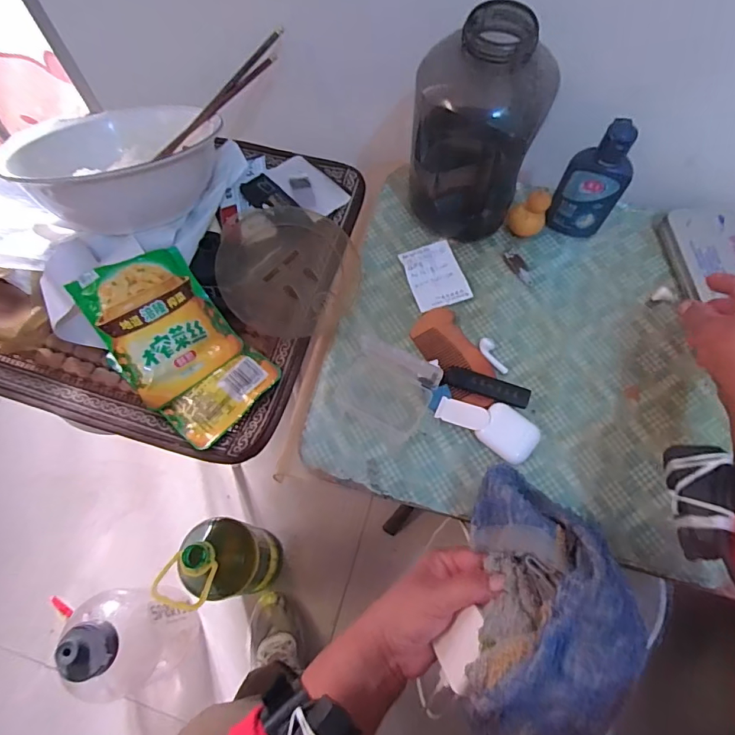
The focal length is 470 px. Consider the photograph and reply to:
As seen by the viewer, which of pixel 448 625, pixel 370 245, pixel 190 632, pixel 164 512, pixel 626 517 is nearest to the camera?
pixel 448 625

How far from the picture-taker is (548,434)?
0.446m

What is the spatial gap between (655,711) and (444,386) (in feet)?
1.585

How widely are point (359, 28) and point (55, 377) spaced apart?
52.6 cm

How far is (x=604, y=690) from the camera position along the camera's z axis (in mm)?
272

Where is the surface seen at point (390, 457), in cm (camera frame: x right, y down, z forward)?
(2.1, 8.5, 43.9)

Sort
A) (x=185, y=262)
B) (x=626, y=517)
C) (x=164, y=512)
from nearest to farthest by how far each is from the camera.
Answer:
(x=626, y=517) → (x=185, y=262) → (x=164, y=512)

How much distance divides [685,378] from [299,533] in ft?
2.209

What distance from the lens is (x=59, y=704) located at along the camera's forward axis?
0.807 metres

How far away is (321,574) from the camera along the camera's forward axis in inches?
33.10

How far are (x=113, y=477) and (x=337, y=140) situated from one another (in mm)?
848

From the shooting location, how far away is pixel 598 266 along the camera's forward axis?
0.519 m

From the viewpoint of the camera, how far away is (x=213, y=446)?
0.426 m

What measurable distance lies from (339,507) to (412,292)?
1.704ft

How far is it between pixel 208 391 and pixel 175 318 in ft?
0.252

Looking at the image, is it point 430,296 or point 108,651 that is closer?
point 430,296

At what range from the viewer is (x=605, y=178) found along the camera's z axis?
0.457 meters

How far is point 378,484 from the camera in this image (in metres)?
0.426

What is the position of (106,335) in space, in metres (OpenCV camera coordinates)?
(-0.239, -0.029, 0.424)

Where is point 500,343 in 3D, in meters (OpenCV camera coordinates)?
(0.135, -0.024, 0.483)

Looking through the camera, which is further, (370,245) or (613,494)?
(370,245)

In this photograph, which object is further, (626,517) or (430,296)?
(430,296)

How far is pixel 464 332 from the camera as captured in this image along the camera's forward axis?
0.484 m
